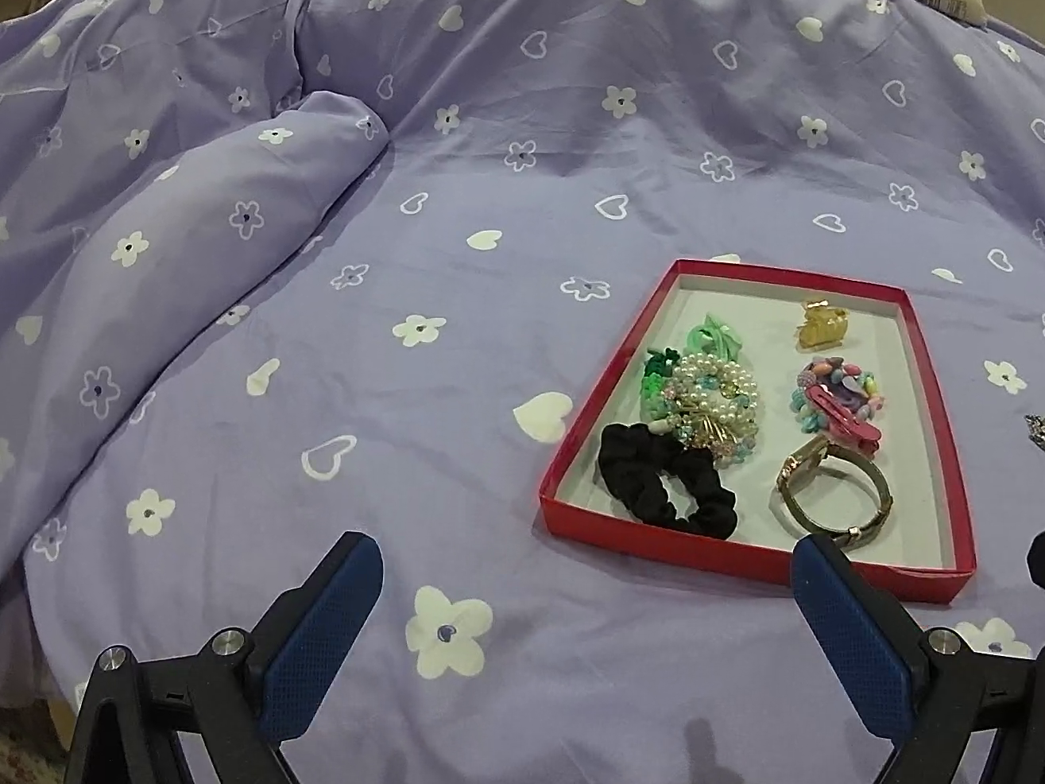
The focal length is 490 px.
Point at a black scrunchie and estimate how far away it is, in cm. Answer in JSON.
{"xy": [632, 453], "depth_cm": 26.0}
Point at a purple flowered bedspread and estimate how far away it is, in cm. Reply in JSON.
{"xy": [319, 220], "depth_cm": 53.6}
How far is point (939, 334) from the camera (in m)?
0.345
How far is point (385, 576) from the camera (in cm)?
21.1
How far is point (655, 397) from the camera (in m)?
0.292
